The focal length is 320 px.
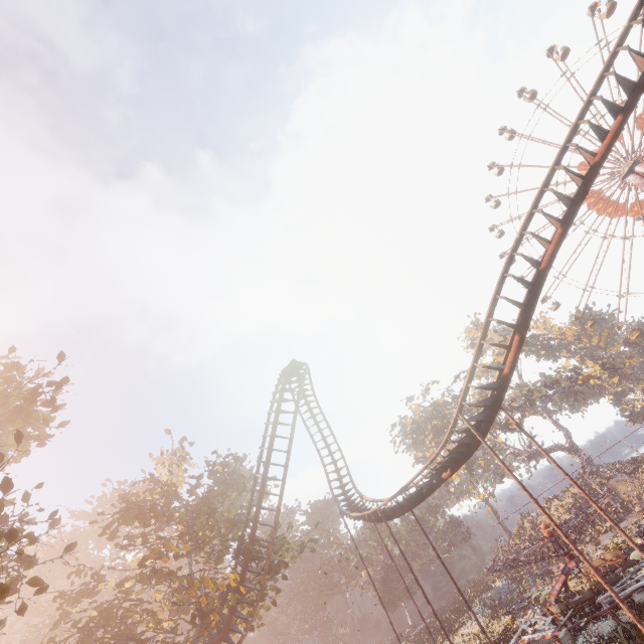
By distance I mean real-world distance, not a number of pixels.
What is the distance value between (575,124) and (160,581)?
3286 cm

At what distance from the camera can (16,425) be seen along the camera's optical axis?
12.1 meters

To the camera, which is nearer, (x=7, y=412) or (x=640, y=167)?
(x=7, y=412)

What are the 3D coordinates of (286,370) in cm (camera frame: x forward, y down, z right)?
(2606, 395, -289)

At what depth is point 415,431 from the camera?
50781 millimetres

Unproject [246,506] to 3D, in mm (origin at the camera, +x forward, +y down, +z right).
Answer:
(26672, 15295, -6293)

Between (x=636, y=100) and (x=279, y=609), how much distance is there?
324ft

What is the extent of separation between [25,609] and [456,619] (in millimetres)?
41477

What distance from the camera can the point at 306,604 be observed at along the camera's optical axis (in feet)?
259

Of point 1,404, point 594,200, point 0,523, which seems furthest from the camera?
point 594,200

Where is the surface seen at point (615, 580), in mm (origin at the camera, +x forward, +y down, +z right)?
(17844, 14303, 16255)

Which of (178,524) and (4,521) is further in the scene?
(178,524)

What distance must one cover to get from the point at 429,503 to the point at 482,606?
119ft

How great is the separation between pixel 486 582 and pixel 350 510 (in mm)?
36915

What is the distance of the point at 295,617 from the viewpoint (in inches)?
3108

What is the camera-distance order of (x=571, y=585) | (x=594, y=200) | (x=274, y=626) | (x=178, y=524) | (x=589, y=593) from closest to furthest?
(x=589, y=593)
(x=178, y=524)
(x=571, y=585)
(x=594, y=200)
(x=274, y=626)

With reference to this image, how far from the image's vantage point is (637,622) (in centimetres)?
953

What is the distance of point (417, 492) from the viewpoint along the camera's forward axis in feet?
62.9

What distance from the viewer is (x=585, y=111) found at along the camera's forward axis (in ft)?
40.8

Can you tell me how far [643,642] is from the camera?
12883 mm

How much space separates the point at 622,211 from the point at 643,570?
4781 cm

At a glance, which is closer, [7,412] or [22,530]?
[22,530]

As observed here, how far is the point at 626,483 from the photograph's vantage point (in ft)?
135
